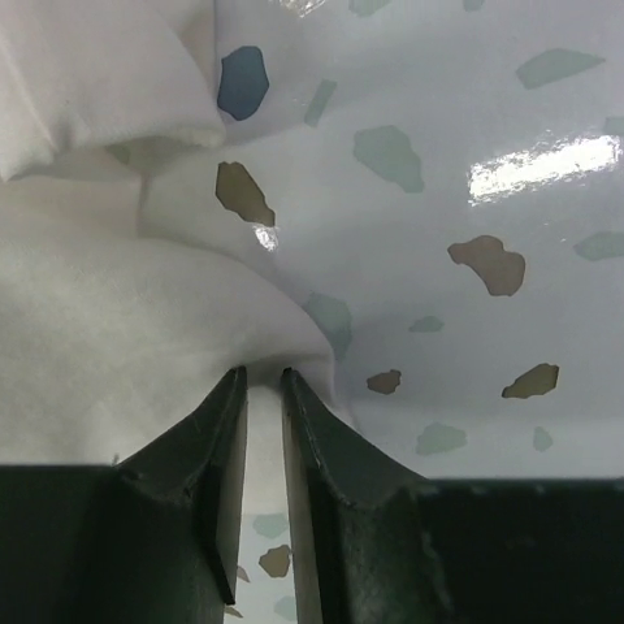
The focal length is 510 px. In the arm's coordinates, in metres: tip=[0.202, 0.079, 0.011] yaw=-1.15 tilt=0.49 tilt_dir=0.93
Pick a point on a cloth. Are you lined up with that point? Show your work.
Cloth: at (16, 317)
Going straight down, the gripper lands at: (263, 381)
Offset right in the image ≈ -0.059 m
Offset up in the image ≈ 0.024 m
Image right, in the arm's axes = (cos(yaw), sin(yaw)) = (cos(-1.15), sin(-1.15)) = (0.408, -0.913)
Image up, in the arm's axes = (-sin(yaw), cos(yaw)) = (0.913, 0.408)
Move = offset right * image right + offset up * image up = -0.059 * (0.408, -0.913) + 0.024 * (0.913, 0.408) = (-0.002, 0.064) m
Target = tip + move = (0.202, 0.079) + (-0.002, 0.064) = (0.200, 0.143) m
Length of the move = sqrt((-0.002)^2 + 0.064^2) = 0.064 m
Lined up (within 0.02 m)? 0.064 >= 0.02, so no
